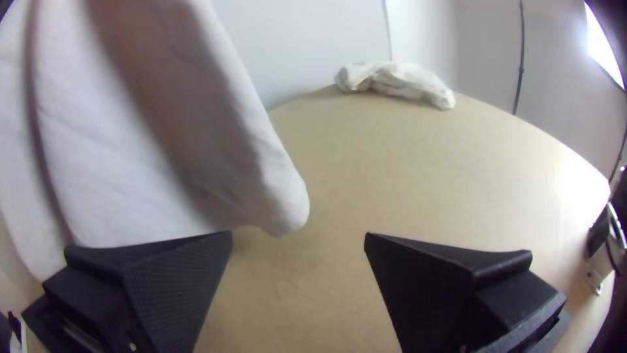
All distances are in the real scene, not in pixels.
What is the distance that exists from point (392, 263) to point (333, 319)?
10.7cm

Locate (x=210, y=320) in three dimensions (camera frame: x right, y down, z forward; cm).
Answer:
(-8.0, 12.8, 16.7)

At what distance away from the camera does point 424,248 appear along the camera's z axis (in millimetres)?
66

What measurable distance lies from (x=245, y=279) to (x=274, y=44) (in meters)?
0.580

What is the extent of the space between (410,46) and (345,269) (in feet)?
3.561

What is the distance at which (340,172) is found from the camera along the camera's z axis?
0.285m

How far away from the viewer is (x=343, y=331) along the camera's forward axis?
5.66 inches

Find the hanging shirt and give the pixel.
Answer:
(144,131)

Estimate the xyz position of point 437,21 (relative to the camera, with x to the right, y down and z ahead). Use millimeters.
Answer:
(804, -909, 858)

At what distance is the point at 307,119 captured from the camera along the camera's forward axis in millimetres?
418

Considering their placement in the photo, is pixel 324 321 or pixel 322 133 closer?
pixel 324 321

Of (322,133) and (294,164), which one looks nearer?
(294,164)

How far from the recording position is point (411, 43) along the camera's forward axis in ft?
2.723

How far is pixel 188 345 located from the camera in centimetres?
6.0

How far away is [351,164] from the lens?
0.960 ft

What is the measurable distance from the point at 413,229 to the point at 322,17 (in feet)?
2.181

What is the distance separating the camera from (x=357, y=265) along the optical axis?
0.186 m
